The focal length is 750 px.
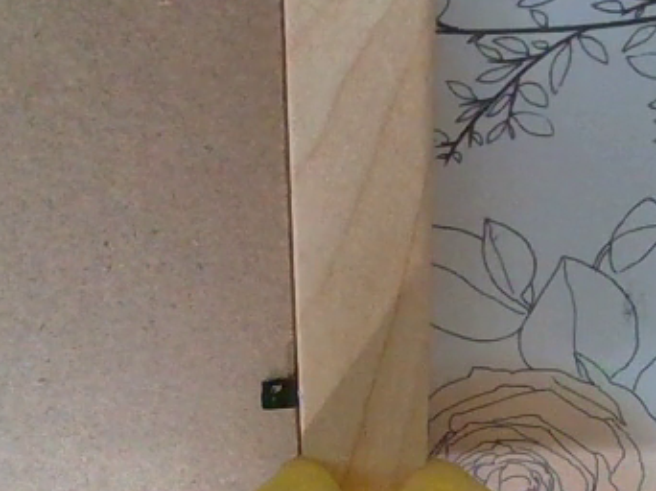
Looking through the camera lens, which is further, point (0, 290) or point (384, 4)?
point (0, 290)

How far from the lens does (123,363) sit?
0.353ft

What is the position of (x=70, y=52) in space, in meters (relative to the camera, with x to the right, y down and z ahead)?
(-0.032, -0.024, 0.094)

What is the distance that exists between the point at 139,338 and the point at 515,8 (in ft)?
0.217

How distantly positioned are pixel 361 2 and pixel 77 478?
0.082 metres

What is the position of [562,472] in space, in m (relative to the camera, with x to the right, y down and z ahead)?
(0.033, 0.032, 0.105)

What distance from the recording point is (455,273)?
0.097m

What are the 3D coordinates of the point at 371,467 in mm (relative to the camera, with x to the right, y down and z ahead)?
(6, 28, 96)

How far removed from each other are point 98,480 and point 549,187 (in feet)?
0.258

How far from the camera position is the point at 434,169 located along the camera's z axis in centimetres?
9.3

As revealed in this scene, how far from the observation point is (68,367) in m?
0.109

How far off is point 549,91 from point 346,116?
25mm

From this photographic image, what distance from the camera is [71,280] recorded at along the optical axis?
0.104m

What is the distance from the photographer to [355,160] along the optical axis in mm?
86

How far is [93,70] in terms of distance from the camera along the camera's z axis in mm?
94

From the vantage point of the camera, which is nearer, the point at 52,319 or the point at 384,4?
the point at 384,4

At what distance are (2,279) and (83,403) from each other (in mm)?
21

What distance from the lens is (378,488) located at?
0.280 ft

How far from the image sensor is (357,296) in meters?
0.090
